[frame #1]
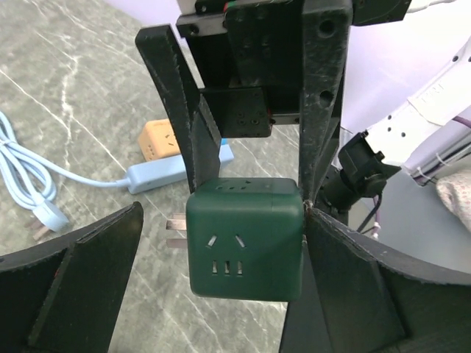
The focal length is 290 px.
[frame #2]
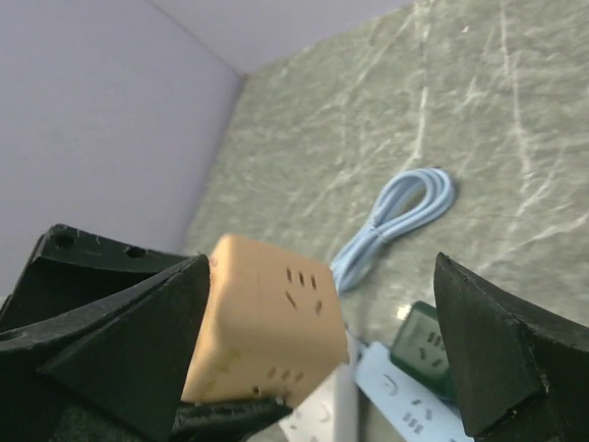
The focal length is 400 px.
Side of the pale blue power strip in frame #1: left.
